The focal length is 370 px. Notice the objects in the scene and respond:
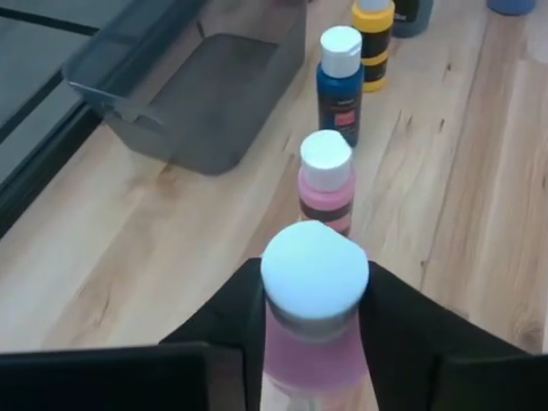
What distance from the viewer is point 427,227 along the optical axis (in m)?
0.27

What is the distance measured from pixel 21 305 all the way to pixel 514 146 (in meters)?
0.40

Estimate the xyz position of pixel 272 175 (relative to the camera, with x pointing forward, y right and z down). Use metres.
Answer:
(0.309, -0.001, -0.025)

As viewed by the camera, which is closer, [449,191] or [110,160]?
[449,191]

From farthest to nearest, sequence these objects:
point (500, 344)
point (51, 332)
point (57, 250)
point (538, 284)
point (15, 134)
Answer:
1. point (15, 134)
2. point (57, 250)
3. point (51, 332)
4. point (538, 284)
5. point (500, 344)

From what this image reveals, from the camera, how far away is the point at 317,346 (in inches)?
3.79

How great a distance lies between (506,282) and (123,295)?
0.27m

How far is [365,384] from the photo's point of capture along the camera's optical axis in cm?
21.8

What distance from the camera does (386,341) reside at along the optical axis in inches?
3.03

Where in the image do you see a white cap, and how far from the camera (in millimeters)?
(314, 268), 91 millimeters

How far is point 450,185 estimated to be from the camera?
281 millimetres

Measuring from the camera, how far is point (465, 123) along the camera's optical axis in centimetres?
31.1

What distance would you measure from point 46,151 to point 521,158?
0.41 m

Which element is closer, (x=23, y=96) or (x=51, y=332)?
(x=51, y=332)

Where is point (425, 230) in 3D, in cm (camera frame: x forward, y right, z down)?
(26.5, 11.1, 1.8)

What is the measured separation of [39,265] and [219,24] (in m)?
0.30

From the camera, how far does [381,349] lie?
7.9 centimetres

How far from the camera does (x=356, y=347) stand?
0.10m
